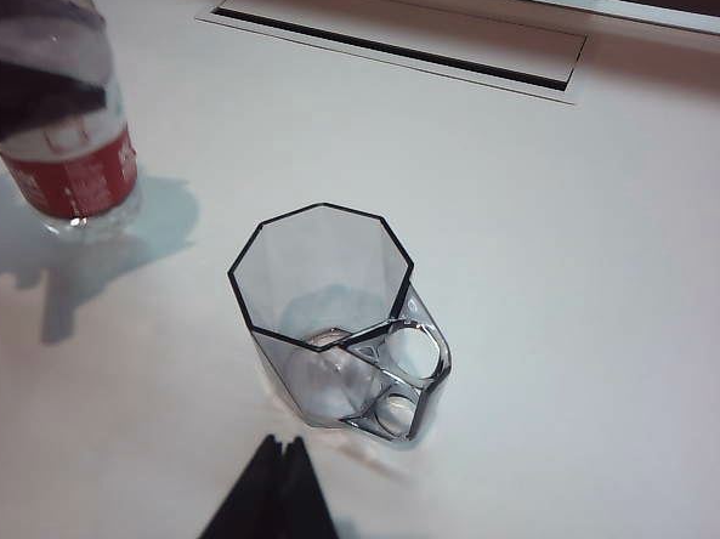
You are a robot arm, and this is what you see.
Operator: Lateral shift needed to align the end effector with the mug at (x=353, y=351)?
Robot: right: 1.3 cm
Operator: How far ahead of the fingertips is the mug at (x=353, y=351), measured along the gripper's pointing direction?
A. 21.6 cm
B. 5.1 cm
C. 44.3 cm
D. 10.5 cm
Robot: D
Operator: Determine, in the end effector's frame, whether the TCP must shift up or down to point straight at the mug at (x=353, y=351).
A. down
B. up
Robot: A
